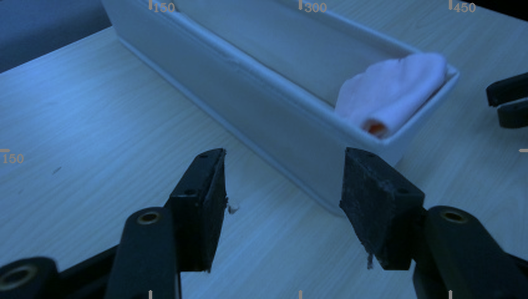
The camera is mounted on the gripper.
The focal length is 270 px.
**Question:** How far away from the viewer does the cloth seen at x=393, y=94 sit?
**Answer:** 0.193 m.

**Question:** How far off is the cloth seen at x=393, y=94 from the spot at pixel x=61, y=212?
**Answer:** 0.295 m.

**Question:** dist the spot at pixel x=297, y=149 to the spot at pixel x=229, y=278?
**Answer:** 0.111 m.

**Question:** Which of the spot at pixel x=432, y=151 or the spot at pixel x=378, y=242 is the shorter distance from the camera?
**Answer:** The spot at pixel x=378, y=242.

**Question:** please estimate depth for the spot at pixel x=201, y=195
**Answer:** 0.073 m.

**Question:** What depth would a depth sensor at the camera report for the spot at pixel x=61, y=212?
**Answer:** 0.240 m.

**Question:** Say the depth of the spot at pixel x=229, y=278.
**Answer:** 0.204 m.

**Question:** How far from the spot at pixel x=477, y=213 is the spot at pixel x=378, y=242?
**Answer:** 0.225 m.

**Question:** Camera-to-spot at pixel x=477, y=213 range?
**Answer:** 0.237 m.

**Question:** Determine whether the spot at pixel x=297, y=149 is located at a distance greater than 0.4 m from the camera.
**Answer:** Nope.

